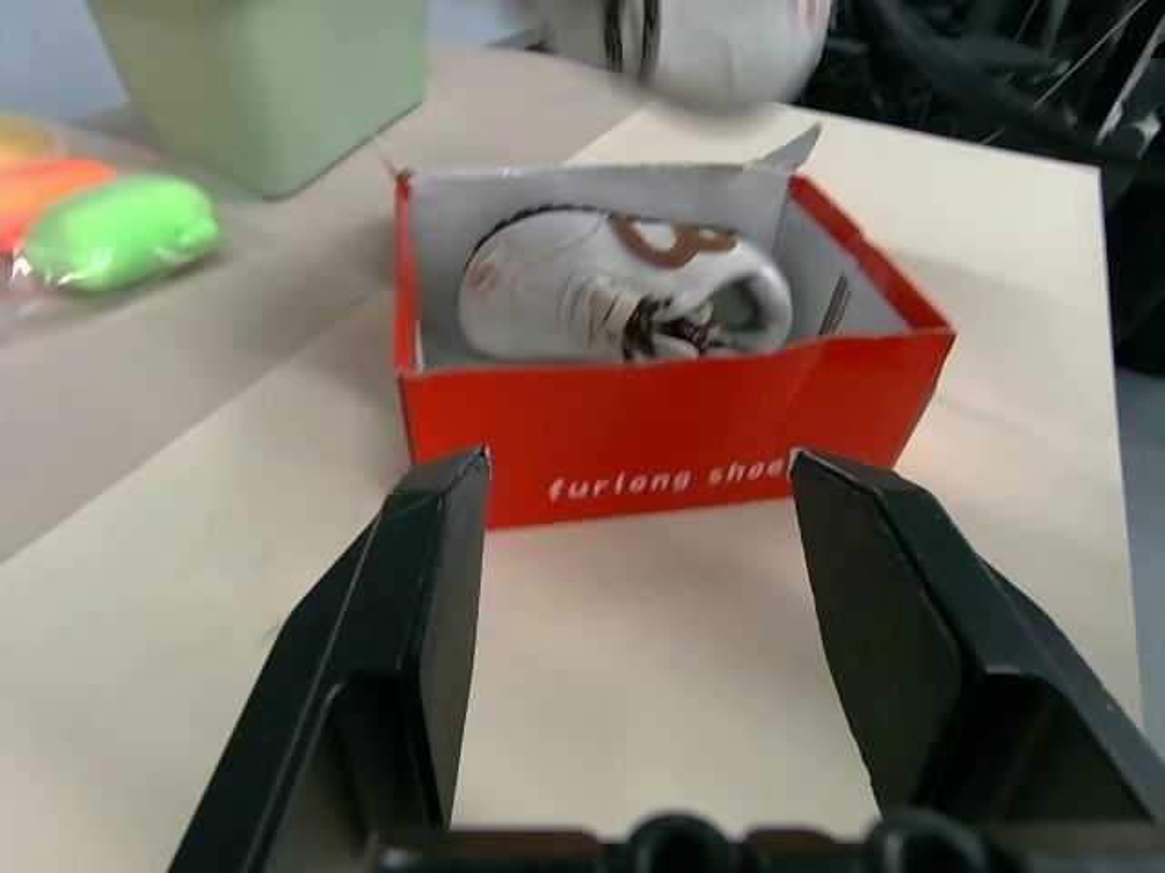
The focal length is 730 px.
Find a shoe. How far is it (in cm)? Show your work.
Pixel: (568, 282)
Opposite edges: (463, 283), (787, 283)
Apparent span = 787 − 463 = 324 px
Actual span ≈ 14.4 cm
Distance from the camera = focal length × actual span / apparent span = 730 × 14.4 / 324 = 32.4 cm
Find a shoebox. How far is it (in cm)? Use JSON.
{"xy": [698, 450], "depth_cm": 25.7}
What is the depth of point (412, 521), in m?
0.074
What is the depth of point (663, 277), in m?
0.312
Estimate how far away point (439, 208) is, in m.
0.342
